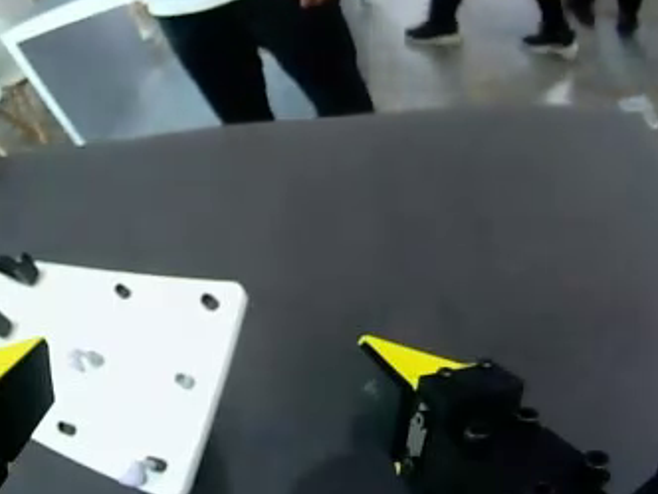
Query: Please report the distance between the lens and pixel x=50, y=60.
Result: Its depth is about 139.7 cm.
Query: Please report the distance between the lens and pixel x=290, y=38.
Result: Its depth is about 66.8 cm.
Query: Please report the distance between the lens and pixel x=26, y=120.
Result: Its depth is about 184.9 cm.
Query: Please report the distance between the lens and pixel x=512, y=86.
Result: Its depth is about 141.5 cm.
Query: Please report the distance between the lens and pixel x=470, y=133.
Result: Its depth is about 34.5 cm.
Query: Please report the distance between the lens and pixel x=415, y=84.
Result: Its depth is about 151.4 cm.
